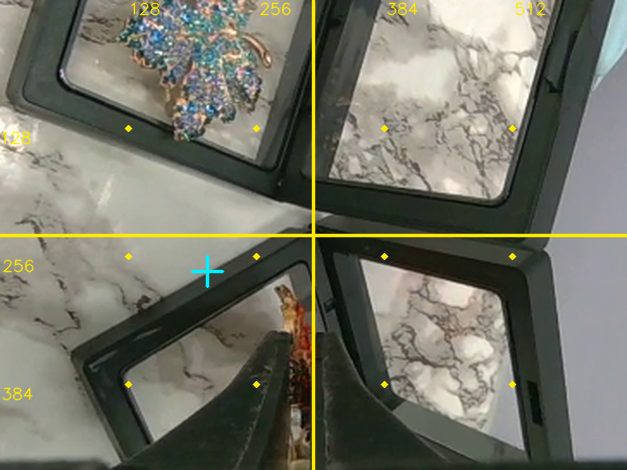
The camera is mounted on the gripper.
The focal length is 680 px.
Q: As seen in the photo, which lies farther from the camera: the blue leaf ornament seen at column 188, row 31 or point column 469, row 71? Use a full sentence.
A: Comparing point column 469, row 71 and the blue leaf ornament seen at column 188, row 31, the more distant object is point column 469, row 71.
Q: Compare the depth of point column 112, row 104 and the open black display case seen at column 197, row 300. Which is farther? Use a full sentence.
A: Between point column 112, row 104 and the open black display case seen at column 197, row 300, the more distant from the lens is the open black display case seen at column 197, row 300.
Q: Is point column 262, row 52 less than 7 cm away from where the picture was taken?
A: No
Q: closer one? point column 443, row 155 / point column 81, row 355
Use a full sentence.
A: Point column 443, row 155 and point column 81, row 355 differ in depth, and the closer of them is point column 81, row 355.
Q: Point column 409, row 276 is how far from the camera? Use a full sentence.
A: Point column 409, row 276 lies at roughly 22.4 cm from the camera.
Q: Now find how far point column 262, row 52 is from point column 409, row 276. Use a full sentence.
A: Measured point to point, point column 409, row 276 and point column 262, row 52 are 9.5 cm apart.
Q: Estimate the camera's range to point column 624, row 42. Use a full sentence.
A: In camera coordinates, point column 624, row 42 has a depth of 26.5 cm.
